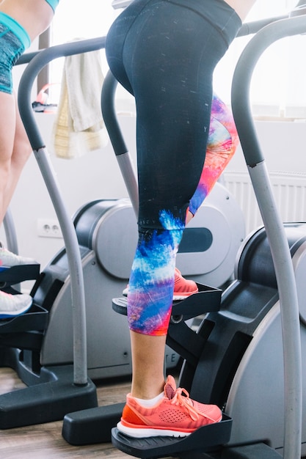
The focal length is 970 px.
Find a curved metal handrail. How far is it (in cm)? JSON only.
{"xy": [56, 195], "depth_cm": 302.9}
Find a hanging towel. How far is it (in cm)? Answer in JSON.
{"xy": [80, 107], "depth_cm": 374.7}
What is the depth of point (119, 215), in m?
3.438
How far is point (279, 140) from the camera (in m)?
4.445
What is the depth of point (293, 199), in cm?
438.5
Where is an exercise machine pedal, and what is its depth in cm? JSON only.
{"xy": [175, 443], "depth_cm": 231.2}
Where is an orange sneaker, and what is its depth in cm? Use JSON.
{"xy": [167, 415], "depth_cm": 230.5}
